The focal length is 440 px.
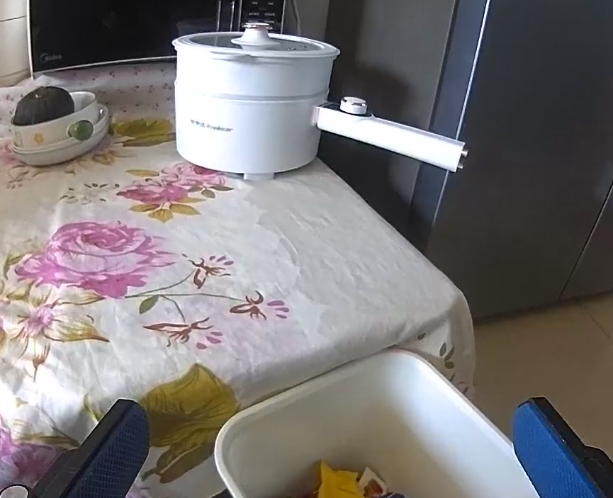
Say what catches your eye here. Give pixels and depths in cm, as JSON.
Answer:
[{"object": "tall grey fridge", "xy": [565, 64], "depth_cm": 50.5}]

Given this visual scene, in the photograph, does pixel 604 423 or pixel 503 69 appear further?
pixel 604 423

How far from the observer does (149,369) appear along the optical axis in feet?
0.989

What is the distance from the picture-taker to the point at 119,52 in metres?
0.642

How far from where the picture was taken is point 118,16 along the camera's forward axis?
0.604 meters

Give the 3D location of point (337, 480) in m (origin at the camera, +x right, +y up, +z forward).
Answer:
(0.033, -0.262, 0.445)

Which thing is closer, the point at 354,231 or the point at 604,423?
the point at 354,231

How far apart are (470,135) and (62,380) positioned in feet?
1.756

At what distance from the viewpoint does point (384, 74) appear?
713 millimetres

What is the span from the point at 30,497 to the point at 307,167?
0.600 metres

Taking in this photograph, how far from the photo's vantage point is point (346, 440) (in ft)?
1.508

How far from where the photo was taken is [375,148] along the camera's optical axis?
2.523 feet

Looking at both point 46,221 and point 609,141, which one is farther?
point 609,141

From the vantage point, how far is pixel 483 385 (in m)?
0.690

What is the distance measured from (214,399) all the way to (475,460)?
246 millimetres

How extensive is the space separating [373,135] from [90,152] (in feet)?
1.428

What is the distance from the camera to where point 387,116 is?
2.356 feet

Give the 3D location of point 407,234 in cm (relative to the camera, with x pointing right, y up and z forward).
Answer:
(16.0, 2.3, 68.5)
